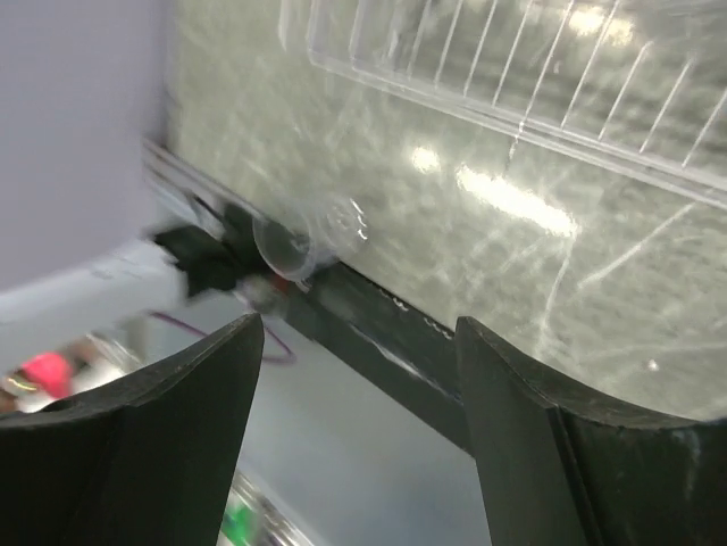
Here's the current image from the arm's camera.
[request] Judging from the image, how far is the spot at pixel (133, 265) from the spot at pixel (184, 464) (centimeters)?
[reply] Roughly 41 centimeters in a straight line.
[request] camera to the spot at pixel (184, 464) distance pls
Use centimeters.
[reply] Maybe 9 centimeters.
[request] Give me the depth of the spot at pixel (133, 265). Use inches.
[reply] The depth is 18 inches.
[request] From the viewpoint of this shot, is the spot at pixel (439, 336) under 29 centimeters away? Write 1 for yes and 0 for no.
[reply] 0
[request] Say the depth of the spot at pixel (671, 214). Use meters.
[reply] Around 0.32 meters.
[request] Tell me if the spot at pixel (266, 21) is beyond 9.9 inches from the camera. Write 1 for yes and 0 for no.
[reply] 1
